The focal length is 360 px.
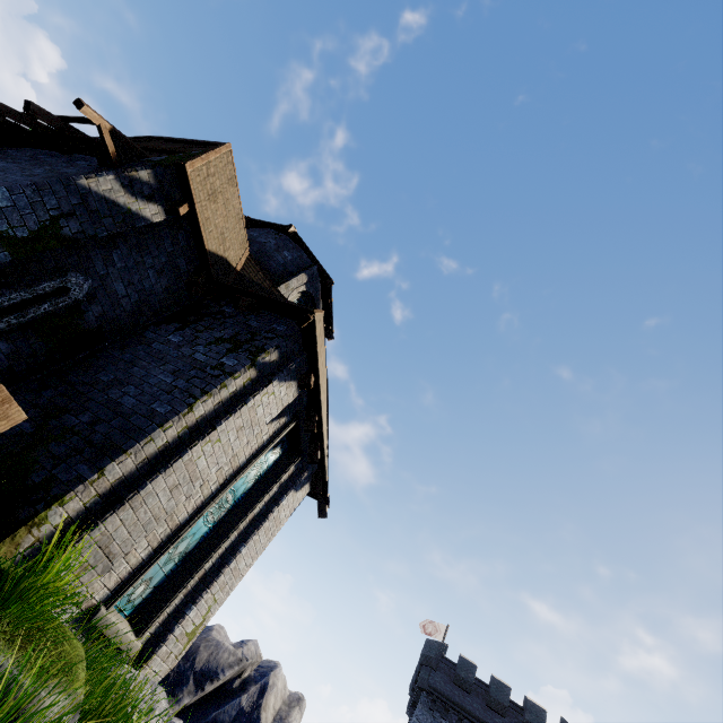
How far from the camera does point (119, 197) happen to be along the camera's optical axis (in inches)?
263

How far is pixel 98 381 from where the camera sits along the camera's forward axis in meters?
6.52

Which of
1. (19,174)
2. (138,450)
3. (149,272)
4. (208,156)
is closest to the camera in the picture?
(138,450)

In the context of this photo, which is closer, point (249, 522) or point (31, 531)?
point (31, 531)

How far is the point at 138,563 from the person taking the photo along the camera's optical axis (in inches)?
241

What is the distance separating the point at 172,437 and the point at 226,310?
3.73m

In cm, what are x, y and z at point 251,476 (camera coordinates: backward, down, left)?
(-861, 273, 262)

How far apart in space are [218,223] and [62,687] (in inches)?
347

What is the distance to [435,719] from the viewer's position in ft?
86.5

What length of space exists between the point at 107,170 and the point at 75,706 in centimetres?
757

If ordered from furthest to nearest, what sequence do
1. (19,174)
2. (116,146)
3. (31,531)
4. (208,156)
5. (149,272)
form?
(208,156), (149,272), (116,146), (19,174), (31,531)

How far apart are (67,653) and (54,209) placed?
20.4ft

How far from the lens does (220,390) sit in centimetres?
656

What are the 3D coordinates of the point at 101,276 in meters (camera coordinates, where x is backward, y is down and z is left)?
(-7.01, -1.65, 5.05)

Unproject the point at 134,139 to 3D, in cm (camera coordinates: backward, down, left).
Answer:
(-1095, -672, 686)

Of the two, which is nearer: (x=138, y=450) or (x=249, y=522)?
(x=138, y=450)

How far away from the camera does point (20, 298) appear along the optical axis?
5.97m

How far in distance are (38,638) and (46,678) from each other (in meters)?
0.73

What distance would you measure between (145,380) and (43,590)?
3859 millimetres

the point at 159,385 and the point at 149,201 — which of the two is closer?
the point at 159,385

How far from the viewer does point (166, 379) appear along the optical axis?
6.59 m

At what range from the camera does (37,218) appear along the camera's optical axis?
5.76m

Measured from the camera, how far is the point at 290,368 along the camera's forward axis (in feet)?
26.1
